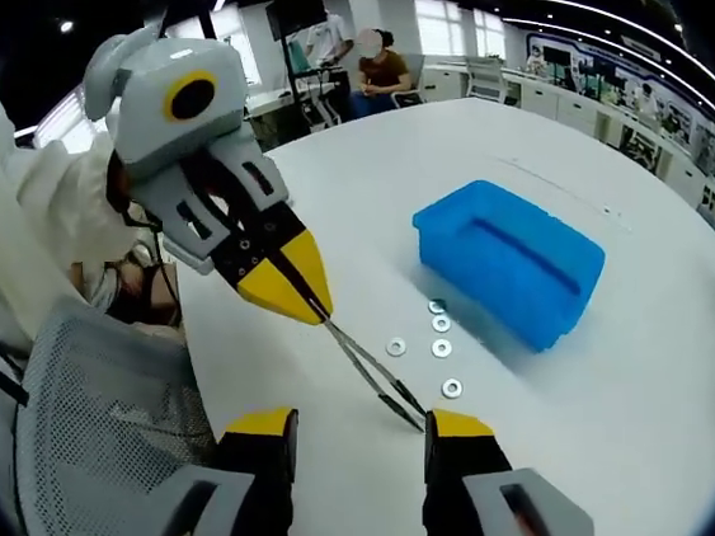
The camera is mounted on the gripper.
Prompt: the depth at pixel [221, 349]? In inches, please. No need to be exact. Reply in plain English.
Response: Relative to the camera, pixel [221, 349] sits at a depth of 9 in.

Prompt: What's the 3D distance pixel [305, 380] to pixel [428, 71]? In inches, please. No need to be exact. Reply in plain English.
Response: The distance of pixel [305, 380] from pixel [428, 71] is about 120 in.

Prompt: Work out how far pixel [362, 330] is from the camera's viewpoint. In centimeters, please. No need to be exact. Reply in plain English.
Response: The camera is separated from pixel [362, 330] by 23 cm.

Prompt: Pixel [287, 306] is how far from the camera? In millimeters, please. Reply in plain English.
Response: Pixel [287, 306] has a depth from the camera of 132 mm.

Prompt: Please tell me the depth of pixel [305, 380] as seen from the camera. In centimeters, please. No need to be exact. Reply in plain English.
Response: Pixel [305, 380] sits 20 cm from the camera.

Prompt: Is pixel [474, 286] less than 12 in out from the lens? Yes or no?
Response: yes

